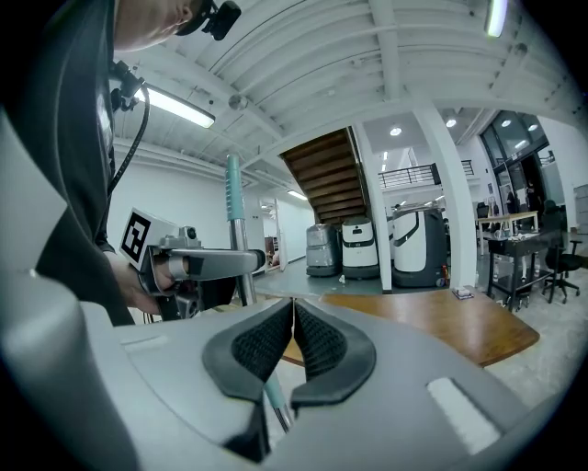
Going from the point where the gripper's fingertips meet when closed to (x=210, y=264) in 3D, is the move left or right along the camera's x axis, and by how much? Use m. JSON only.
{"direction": "left", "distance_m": 0.083}

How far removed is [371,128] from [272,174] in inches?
186.63

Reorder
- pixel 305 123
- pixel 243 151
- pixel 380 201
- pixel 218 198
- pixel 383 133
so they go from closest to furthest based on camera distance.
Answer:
pixel 380 201, pixel 305 123, pixel 243 151, pixel 218 198, pixel 383 133

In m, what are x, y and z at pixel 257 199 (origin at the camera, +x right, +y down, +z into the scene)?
(-1.000, -0.840, 3.654)

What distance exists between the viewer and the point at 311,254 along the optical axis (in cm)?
282.4

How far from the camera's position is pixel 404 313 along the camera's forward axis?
1.674 ft

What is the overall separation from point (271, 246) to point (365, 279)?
2.838 meters

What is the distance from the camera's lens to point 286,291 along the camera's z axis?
2224 mm

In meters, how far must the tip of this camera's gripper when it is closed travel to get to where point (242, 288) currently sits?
0.085

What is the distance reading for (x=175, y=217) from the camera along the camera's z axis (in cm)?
190.9

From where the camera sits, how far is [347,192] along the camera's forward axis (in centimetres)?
297.3

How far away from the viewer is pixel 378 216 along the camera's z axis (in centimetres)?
152.4

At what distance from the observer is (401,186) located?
18.386ft

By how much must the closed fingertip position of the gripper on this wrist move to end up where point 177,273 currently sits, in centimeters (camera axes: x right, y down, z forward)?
(-12.7, -0.3, 2.2)

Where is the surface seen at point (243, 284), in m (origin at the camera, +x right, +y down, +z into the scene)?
(-0.065, 0.069, 0.164)

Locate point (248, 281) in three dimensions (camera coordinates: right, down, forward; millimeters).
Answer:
(-59, 65, 166)

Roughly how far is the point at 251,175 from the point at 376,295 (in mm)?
3028

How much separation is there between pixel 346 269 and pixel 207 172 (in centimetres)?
312.9

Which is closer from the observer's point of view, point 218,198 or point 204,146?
point 204,146

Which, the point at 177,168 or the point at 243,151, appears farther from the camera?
the point at 243,151

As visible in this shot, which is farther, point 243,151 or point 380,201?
point 243,151

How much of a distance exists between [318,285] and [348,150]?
2389 mm

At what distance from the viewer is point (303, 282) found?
2535mm

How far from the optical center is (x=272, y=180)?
10.626 feet

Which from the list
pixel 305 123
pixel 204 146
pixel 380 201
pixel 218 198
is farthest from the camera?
pixel 218 198

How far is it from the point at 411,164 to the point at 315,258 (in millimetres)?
7816

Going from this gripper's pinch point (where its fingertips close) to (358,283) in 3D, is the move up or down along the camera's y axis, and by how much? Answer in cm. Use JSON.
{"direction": "down", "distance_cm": 81.0}
